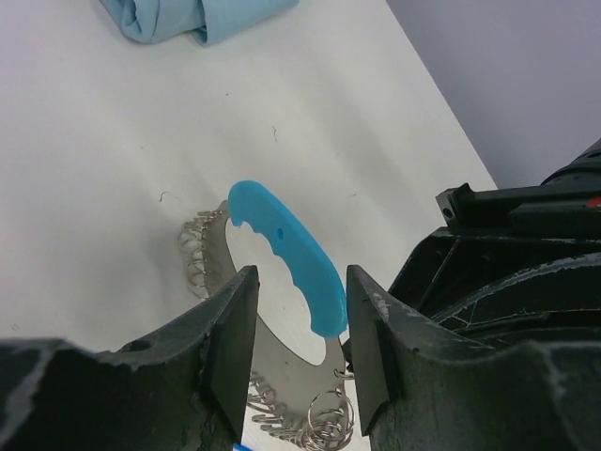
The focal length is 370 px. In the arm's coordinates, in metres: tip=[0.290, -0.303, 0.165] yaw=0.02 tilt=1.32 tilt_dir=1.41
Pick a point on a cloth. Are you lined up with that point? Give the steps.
Cloth: at (146, 21)
Where the gripper would land if lowered vertically: (184, 316)
Gap right in the image ≈ -0.067 m
Gap up in the image ≈ 0.215 m
Image right, in the arm's axes = (cos(yaw), sin(yaw)) = (cos(0.02), sin(0.02)) = (1.000, 0.020)
Image up, in the arm's axes = (-sin(yaw), cos(yaw)) = (-0.020, 1.000)
Move = gap right × image right + gap up × image up = -0.067 × (1.000, 0.020) + 0.215 × (-0.020, 1.000) = (-0.071, 0.214) m
Target = tip + move = (0.290, -0.303) + (-0.071, 0.214) = (0.219, -0.089) m
Length of the move = √((-0.071)² + 0.214²) = 0.225 m
Lined up (within 0.02 m)? 0.225 ≥ 0.02, so no
